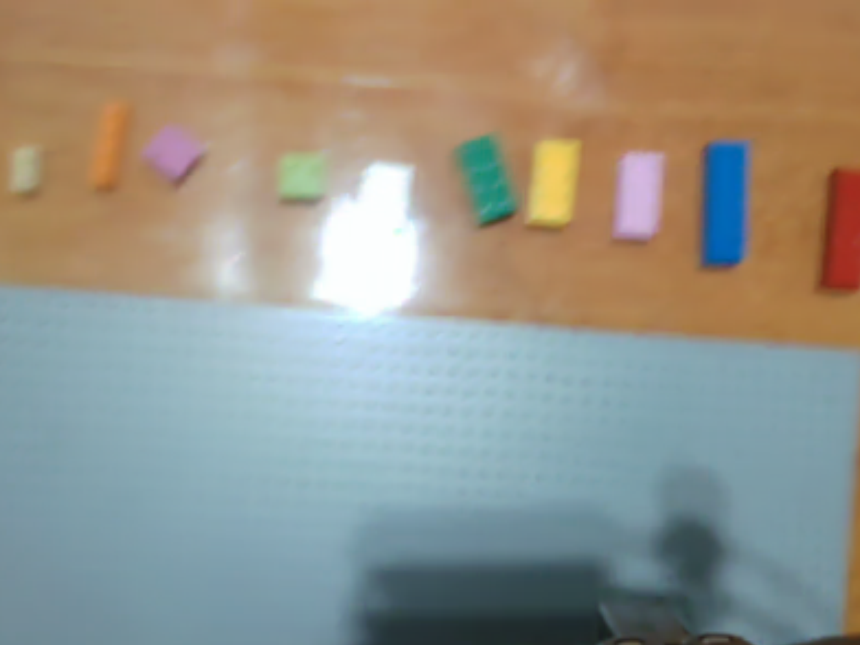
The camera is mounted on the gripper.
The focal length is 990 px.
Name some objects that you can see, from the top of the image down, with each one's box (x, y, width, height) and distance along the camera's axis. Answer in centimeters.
orange lego brick: [90, 101, 42, 90], 38.4 cm
purple lego brick: [143, 125, 63, 57], 38.3 cm
dark green lego brick: [456, 136, 62, 90], 39.5 cm
yellow lego brick: [527, 140, 54, 88], 39.7 cm
blue lego brick: [702, 140, 48, 125], 40.4 cm
purple lego brick: [614, 151, 51, 90], 40.1 cm
light green lego brick: [279, 151, 48, 51], 38.9 cm

